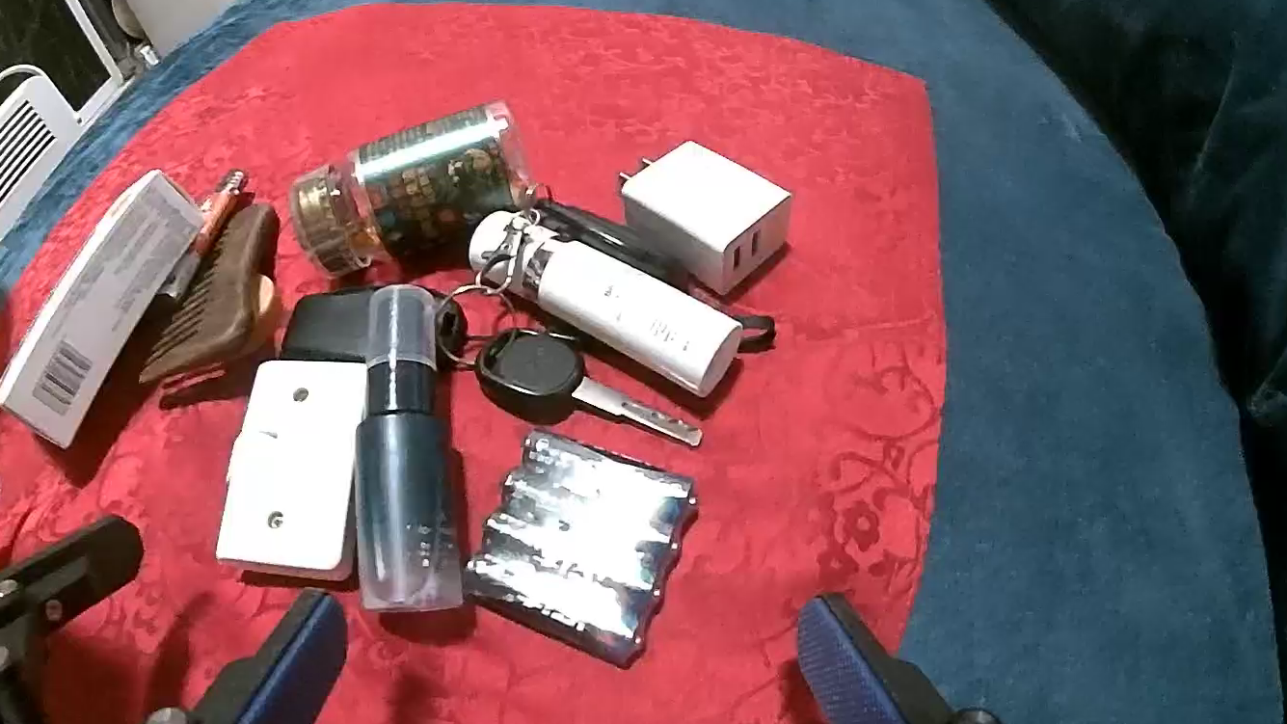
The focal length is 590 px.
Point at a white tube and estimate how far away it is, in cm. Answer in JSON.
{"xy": [624, 306], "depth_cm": 16.3}
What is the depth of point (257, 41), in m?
0.315
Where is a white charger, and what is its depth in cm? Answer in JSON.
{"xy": [715, 214], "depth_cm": 17.4}
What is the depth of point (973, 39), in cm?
26.9
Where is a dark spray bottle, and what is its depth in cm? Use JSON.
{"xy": [407, 450], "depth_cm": 14.7}
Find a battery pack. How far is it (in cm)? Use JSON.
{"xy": [585, 547], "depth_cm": 14.5}
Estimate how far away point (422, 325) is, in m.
0.163
